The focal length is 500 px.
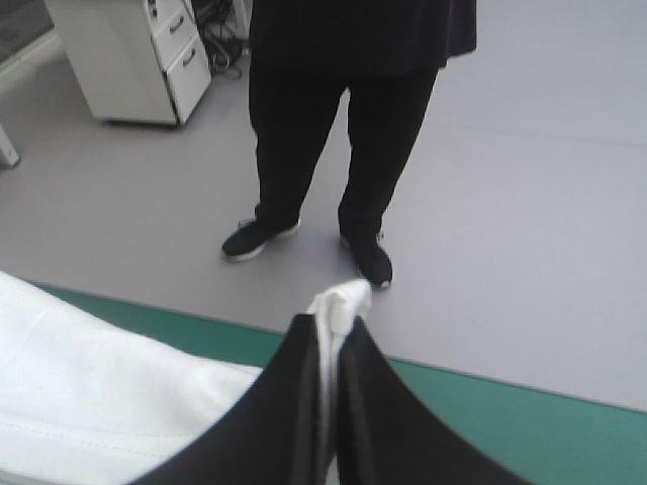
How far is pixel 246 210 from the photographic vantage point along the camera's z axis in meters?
1.689

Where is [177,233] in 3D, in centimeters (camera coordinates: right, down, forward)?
(-46.9, 4.8, 161.9)

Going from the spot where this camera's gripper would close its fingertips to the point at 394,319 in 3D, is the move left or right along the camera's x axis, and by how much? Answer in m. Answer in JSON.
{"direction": "right", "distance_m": 0.179}

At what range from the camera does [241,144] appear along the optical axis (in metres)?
2.003

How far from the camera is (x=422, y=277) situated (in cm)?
135.8

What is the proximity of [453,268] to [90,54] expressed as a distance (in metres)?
1.633

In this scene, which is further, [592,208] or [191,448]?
[592,208]

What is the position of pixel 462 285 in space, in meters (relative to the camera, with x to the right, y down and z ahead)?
(0.373, 0.177, 1.333)

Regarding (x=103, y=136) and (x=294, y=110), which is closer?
(x=294, y=110)

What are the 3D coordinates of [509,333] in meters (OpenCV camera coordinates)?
(0.450, 0.277, 1.211)

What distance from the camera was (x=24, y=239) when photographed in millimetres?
1633

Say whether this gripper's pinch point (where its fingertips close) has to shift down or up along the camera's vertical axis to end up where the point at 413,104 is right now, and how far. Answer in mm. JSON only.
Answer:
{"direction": "up", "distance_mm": 264}

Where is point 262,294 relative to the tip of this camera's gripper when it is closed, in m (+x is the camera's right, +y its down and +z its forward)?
(-0.170, 0.179, 1.277)

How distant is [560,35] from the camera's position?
2537 millimetres

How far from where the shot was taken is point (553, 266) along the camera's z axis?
1.379 m

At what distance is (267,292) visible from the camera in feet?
4.599

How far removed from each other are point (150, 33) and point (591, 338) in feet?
5.803

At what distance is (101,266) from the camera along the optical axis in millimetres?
1522

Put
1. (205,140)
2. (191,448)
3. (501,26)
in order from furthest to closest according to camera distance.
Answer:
(501,26)
(205,140)
(191,448)

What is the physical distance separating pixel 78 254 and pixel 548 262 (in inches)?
54.91

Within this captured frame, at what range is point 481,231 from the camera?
58.56 inches

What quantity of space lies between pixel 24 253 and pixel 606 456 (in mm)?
1651

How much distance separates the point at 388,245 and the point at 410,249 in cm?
6.5

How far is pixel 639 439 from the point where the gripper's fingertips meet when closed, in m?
0.442

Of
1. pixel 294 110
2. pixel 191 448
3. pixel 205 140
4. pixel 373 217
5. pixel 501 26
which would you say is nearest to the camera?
pixel 191 448

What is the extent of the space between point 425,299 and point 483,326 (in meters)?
0.156

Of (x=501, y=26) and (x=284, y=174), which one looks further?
(x=501, y=26)
